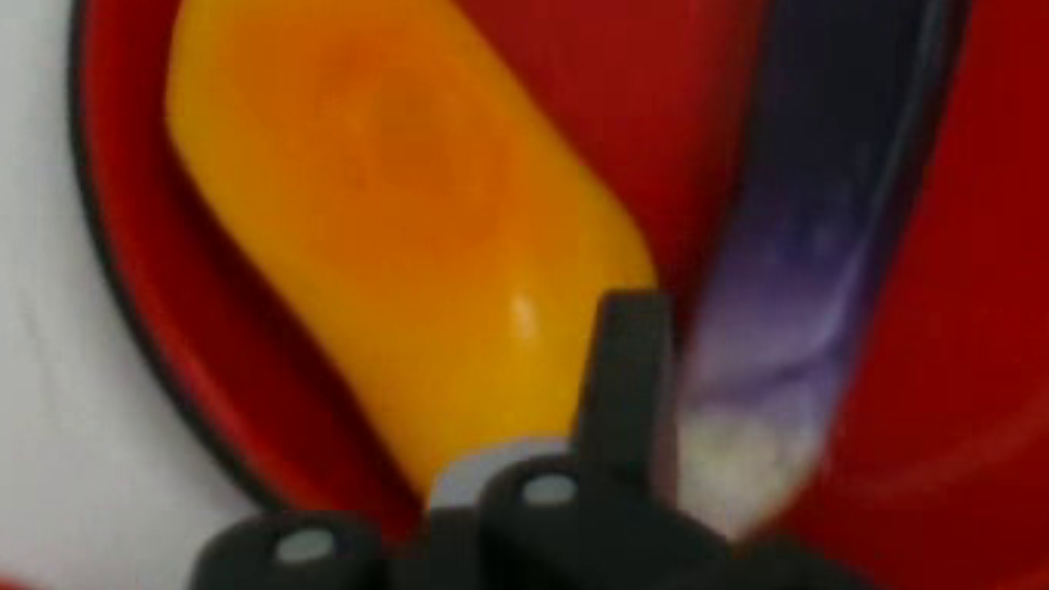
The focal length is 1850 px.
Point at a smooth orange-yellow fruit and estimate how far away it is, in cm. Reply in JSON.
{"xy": [361, 139], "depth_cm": 31.1}
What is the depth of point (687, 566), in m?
0.123
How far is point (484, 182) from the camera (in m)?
0.309
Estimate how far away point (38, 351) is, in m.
0.337
